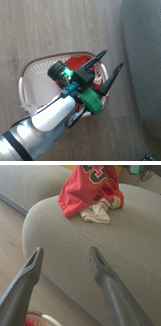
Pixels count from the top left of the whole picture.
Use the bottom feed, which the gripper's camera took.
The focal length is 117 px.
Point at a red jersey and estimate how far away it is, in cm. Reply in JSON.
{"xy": [89, 185], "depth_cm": 34.0}
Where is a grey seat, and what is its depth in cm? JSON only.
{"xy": [120, 237], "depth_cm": 32.0}
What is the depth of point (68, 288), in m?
0.413
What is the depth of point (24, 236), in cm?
45.7
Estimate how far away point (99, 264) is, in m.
0.097
